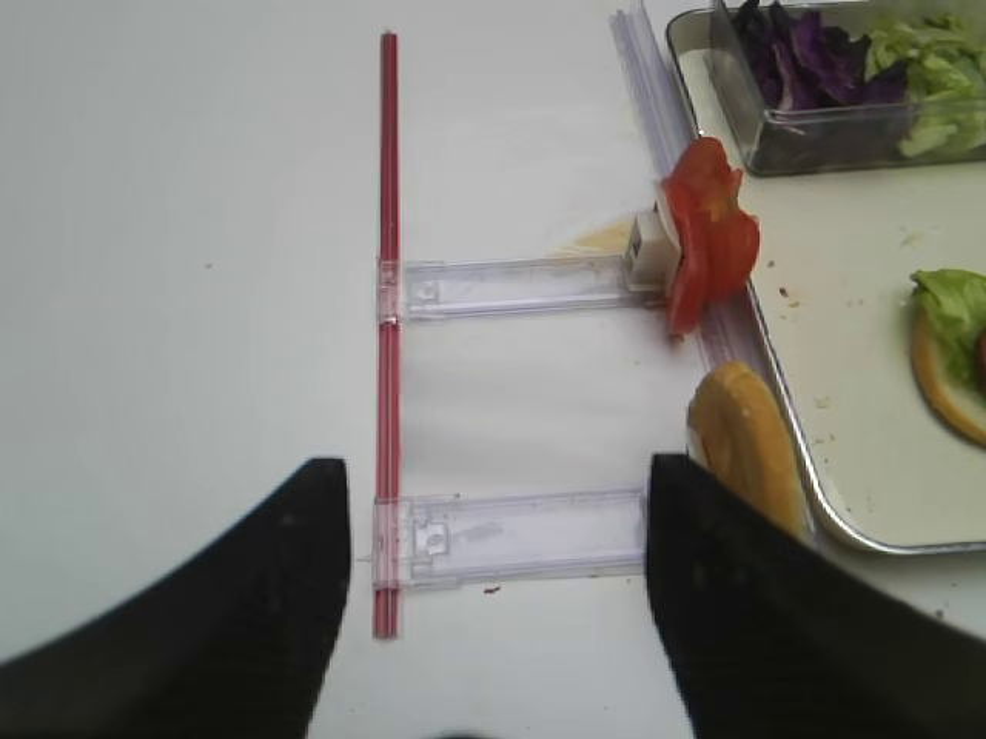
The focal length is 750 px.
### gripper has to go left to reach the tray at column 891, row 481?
No.

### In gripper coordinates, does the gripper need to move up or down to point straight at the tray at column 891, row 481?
It's down.

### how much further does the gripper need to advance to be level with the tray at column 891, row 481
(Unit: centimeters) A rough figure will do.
Estimated 14 cm.

